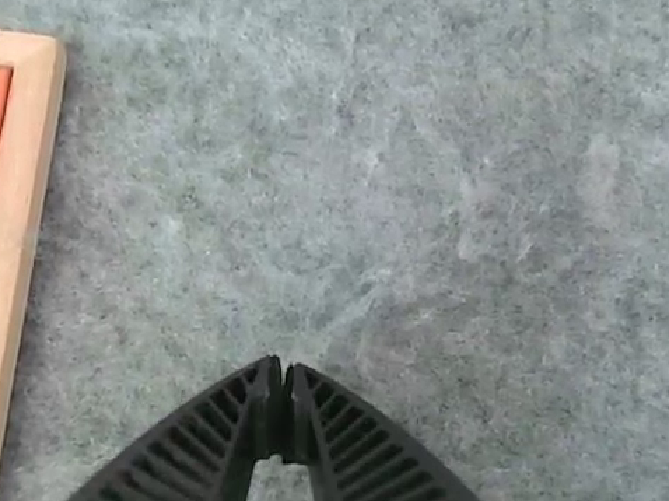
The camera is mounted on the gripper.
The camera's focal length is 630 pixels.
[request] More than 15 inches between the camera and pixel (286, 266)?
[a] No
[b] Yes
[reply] [a]
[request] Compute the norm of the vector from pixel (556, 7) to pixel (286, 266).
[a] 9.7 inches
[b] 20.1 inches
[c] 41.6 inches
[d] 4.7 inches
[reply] [d]
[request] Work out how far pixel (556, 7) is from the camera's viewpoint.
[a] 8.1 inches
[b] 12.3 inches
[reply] [a]
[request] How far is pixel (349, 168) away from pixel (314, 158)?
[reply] 0.4 inches
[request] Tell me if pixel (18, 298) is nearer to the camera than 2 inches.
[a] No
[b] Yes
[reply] [a]
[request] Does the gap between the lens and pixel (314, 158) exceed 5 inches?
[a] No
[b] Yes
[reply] [b]
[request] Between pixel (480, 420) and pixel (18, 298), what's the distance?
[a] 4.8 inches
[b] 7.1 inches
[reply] [a]
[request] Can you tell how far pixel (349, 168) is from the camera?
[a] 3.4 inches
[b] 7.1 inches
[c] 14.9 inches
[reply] [b]
